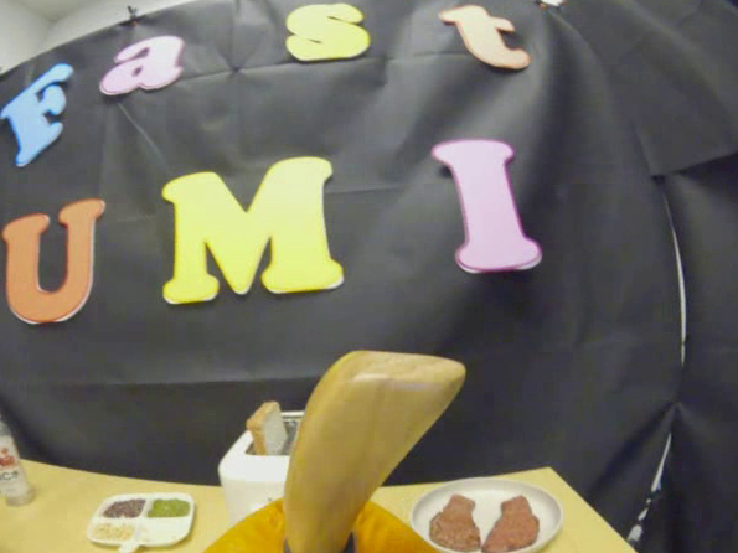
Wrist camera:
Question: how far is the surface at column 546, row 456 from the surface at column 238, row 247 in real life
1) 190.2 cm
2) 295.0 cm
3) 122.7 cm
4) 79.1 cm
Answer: 4

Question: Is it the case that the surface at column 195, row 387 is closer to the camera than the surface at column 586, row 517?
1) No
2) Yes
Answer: 1

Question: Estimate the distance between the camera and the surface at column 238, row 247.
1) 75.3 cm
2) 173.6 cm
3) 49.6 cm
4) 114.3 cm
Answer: 1

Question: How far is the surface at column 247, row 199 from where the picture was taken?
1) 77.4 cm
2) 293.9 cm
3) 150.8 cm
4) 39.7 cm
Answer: 1

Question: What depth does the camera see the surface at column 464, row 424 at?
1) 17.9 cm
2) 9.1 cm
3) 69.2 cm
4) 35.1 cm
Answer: 3

